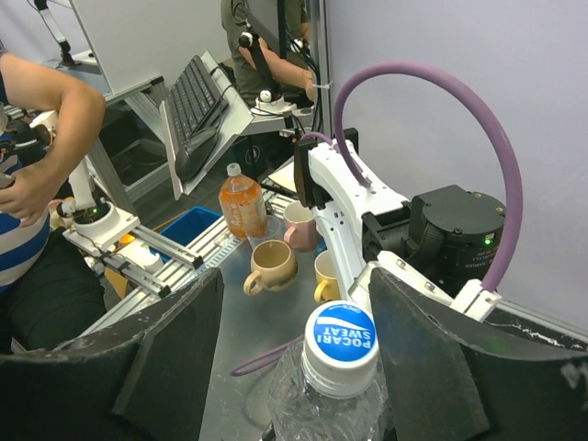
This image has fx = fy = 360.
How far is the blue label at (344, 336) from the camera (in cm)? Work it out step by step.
Actual size ≈ 2.3 cm
Endpoints: (344, 304), (344, 361)
Size in the image = 361 - 304 = 57 px
Depth = focal length · actual size / size in the image = 360 · 2.3 / 57 = 14.5 cm
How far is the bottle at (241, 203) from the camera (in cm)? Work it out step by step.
Actual size ≈ 17.5 cm
Endpoints: (233, 163), (247, 232)
Size in the image = √((247 - 233)² + (232 - 163)²) = 70 px
Depth = focal length · actual size / size in the image = 360 · 17.5 / 70 = 90.0 cm
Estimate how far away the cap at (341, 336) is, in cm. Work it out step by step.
Actual size ≈ 3.8 cm
Endpoints: (335, 397), (346, 301)
Size in the image = √((346 - 335)² + (397 - 301)²) = 97 px
Depth = focal length · actual size / size in the image = 360 · 3.8 / 97 = 14.1 cm
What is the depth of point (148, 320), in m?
0.088
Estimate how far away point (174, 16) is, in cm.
206.5
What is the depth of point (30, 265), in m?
0.894
